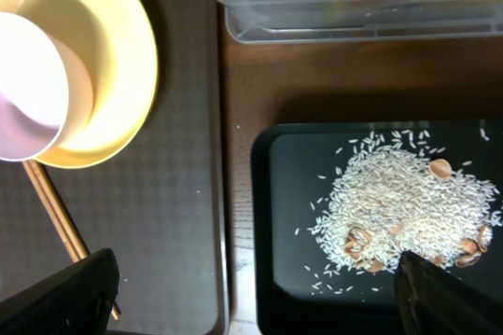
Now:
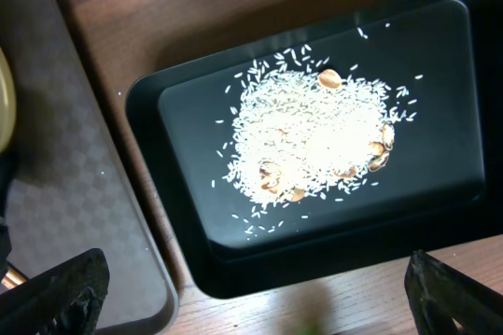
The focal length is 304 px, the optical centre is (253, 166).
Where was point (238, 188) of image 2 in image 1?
[319, 243]
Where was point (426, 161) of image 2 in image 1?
out of view
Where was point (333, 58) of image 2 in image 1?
[449, 149]
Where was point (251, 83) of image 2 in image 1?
[363, 151]
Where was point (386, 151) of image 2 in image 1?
[479, 251]
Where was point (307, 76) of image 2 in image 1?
[418, 160]
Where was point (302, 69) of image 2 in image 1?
[415, 152]
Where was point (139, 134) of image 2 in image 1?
[254, 172]
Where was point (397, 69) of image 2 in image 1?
out of view
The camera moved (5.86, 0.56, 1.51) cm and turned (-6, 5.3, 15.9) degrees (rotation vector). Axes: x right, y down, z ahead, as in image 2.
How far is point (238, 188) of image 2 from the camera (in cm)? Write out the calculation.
In image 1: (319, 243)
Lens distortion: small
With the camera's turn undone = (319, 243) rotated by (6, -5.3, -15.9) degrees = (303, 193)
Parallax in x = 303 - 238 = 65 px
Pixels from centre = 303 - 253 = 50 px
Depth = (focal length * move right - pixels from centre * move ahead) / parallax = (304 * 5.86 - 50 * 1.51) / 65 = (1781.44 - 75.5) / 65 = 1705.94 / 65 = 26.2 cm
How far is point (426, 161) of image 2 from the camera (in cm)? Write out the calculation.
In image 1: out of view, so can't triangulate
Estimated depth ~ 25.2 cm
